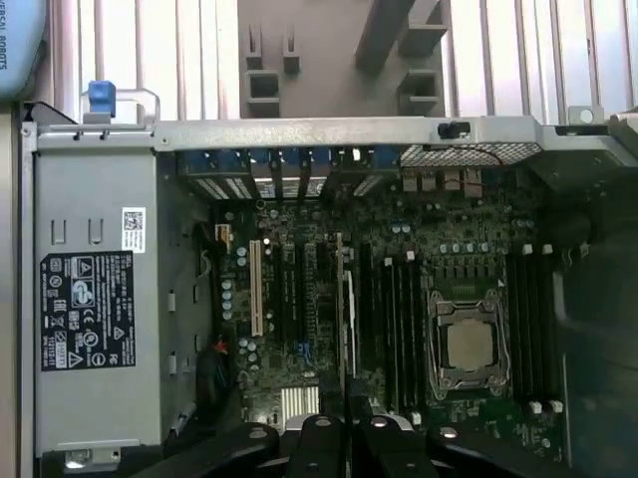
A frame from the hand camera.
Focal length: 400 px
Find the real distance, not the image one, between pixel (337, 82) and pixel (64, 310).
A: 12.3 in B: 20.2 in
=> A
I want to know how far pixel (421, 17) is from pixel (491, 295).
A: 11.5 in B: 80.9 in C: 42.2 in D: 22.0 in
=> A
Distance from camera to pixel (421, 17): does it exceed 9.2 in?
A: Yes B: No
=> A
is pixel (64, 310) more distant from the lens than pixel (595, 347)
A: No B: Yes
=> A
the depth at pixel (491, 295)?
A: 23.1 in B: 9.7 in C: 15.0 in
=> C
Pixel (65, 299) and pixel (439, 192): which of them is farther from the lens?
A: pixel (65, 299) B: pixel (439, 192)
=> B
